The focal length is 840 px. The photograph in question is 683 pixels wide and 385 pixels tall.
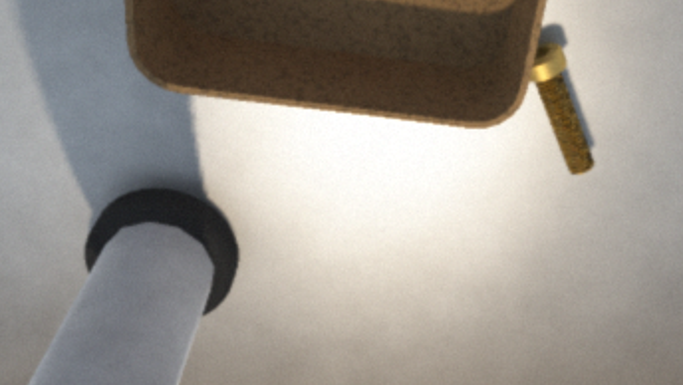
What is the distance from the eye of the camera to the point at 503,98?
1.343 ft

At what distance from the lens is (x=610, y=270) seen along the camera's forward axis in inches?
20.59

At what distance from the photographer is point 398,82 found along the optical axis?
432mm

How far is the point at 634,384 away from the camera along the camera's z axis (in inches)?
22.48

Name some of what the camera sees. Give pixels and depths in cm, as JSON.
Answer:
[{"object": "bolt", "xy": [560, 108], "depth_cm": 44.7}]

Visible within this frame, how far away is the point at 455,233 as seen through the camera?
51.8cm
